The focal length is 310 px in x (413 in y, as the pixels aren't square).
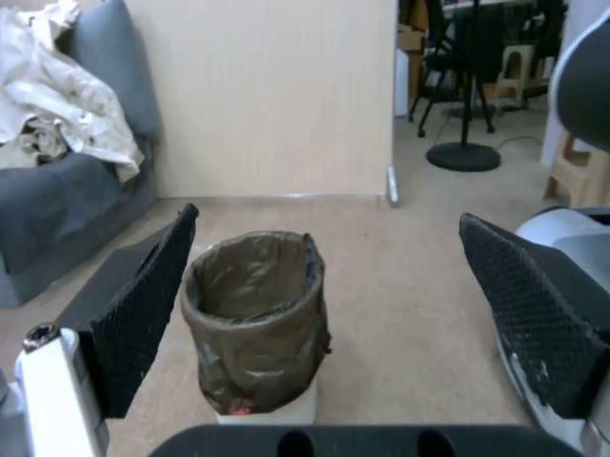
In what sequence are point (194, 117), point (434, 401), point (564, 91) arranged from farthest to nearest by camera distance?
point (194, 117) → point (434, 401) → point (564, 91)

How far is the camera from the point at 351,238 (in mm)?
1158

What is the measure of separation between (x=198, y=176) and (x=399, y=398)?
1257mm

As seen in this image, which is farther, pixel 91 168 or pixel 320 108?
pixel 320 108

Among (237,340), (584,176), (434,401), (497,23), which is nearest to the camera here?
(237,340)

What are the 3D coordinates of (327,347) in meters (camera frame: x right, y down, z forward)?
(0.039, 0.161, 0.560)

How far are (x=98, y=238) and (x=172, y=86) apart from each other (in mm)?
606

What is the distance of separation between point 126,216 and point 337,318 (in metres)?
1.033

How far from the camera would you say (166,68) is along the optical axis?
1410 millimetres

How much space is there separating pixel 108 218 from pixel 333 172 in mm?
967

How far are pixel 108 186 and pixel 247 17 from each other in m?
0.771

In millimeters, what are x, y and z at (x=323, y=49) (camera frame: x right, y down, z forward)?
(72, -574, 1310)

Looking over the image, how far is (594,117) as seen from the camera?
0.451m

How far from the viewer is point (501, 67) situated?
77.41 inches

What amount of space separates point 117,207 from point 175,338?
723 millimetres

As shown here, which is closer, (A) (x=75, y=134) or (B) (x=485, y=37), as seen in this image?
(A) (x=75, y=134)

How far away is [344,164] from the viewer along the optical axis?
1.436 meters

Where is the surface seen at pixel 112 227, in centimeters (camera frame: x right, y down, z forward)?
(-80.0, -0.5, 126.4)

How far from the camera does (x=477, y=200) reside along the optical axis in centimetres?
135.2

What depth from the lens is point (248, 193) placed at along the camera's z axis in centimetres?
153.5

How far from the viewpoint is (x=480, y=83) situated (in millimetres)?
2009

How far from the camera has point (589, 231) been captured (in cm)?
59.1

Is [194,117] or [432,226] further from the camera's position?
[194,117]
